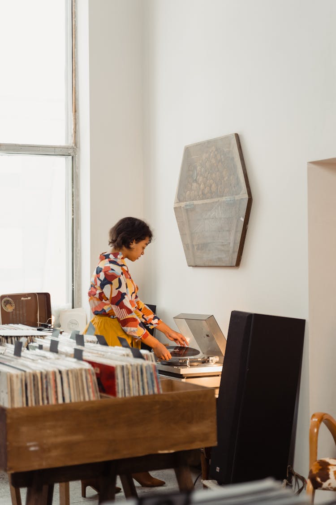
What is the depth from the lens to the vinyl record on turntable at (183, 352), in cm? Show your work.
Edges: (169, 351), (199, 351)
Physical size parallel to the image plane ≈ 19.9 cm
Size in pixels = 199 - 169 = 30 px
Focal length ≈ 640 px
Depth = focal length × physical size / size in pixels = 640 × 19.9 / 30 = 424.5 cm
